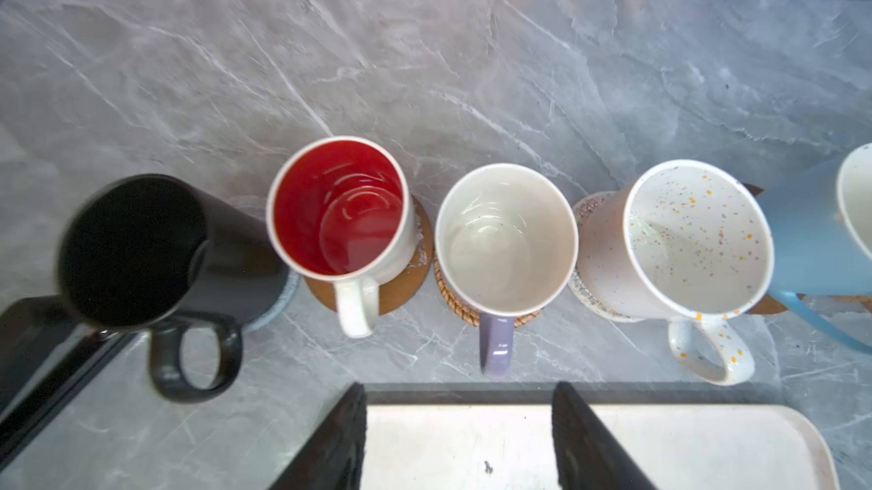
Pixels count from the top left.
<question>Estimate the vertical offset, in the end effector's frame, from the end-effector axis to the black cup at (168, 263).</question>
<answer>Down 2.0 in</answer>
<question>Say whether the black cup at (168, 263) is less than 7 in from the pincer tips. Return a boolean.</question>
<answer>False</answer>
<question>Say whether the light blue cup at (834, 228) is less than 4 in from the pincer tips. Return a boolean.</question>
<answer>False</answer>
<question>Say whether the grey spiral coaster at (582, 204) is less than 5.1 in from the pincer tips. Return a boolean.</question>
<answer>False</answer>
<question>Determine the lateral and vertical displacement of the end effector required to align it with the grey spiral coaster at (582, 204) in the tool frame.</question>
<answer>Right 4.5 in; down 1.5 in</answer>
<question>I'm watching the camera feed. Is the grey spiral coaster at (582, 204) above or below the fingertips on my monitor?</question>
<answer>Above</answer>
